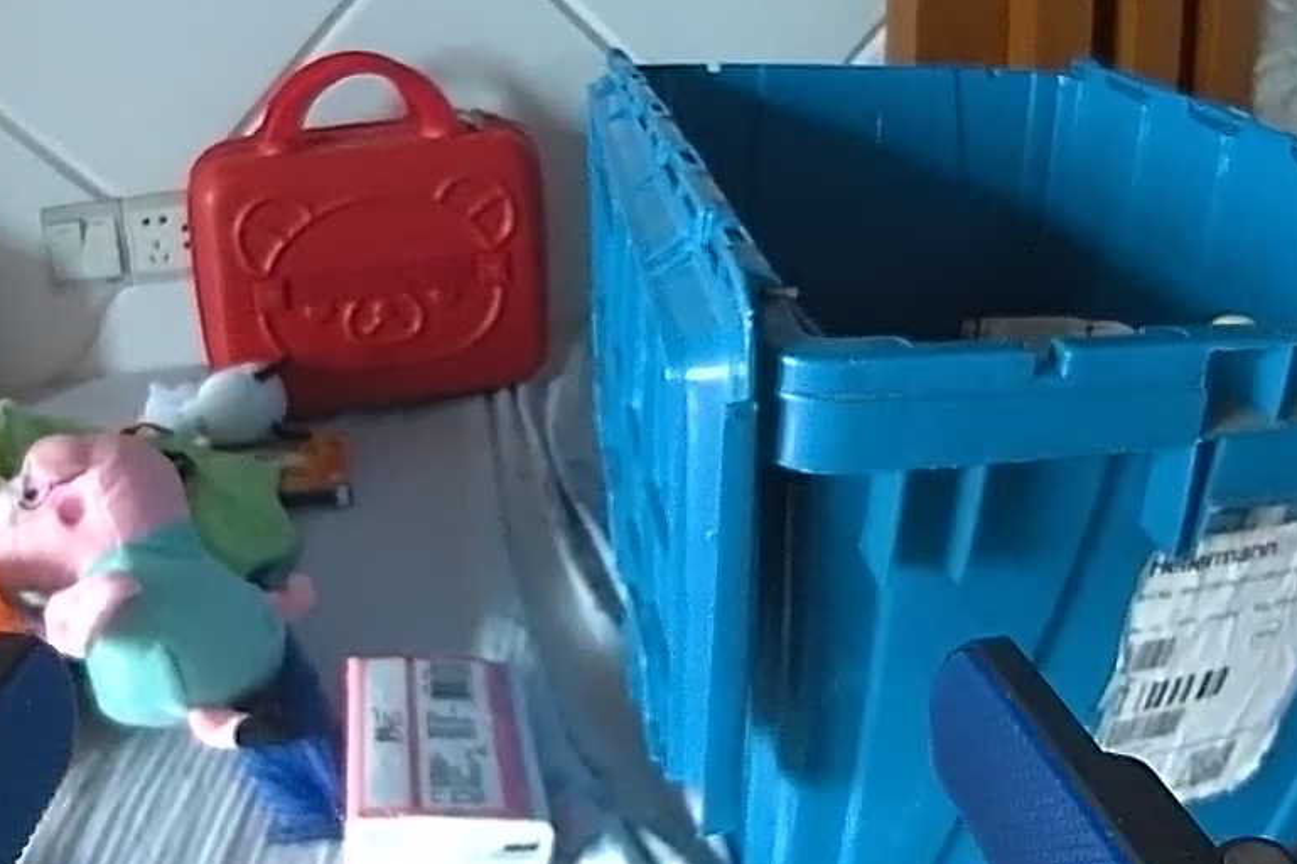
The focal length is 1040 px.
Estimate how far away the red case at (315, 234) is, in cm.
83.3
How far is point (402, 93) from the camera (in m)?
0.832
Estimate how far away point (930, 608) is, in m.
0.281
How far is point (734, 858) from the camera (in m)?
0.416
